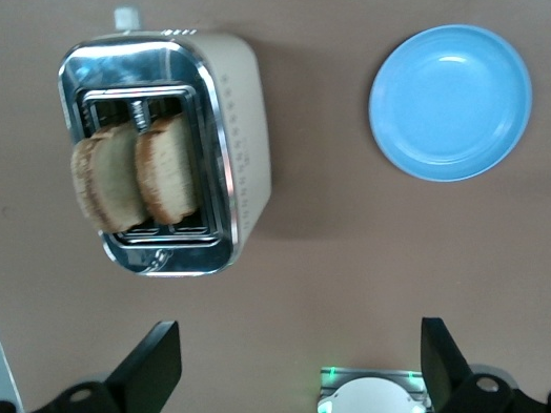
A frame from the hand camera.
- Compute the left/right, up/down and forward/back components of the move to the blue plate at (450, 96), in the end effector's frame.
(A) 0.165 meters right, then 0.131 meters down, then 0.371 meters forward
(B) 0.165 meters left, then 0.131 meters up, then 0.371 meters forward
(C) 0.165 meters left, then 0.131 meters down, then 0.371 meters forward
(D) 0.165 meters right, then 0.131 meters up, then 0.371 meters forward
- D
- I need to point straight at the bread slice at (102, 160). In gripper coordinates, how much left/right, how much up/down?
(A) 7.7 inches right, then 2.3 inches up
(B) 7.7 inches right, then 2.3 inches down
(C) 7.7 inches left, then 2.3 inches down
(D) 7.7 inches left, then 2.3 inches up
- D
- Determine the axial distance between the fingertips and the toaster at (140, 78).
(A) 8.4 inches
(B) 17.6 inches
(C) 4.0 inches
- A
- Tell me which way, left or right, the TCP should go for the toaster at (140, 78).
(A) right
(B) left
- B
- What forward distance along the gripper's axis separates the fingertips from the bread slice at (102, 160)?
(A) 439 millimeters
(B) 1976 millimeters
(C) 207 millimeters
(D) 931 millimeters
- C
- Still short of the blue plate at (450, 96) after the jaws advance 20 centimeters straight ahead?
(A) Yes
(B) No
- A
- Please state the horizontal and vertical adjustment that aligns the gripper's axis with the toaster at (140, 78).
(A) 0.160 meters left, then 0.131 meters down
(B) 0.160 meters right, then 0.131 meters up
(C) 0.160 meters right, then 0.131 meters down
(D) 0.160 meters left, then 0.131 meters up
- D
